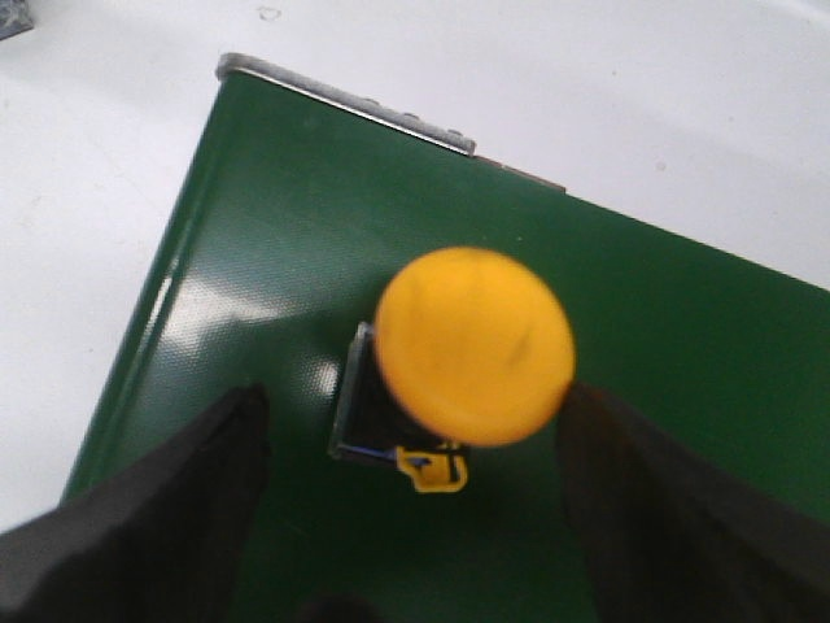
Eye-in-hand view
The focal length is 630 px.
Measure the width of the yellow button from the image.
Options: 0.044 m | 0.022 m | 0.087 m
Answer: 0.044 m
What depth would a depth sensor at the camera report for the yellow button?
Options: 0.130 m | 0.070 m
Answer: 0.130 m
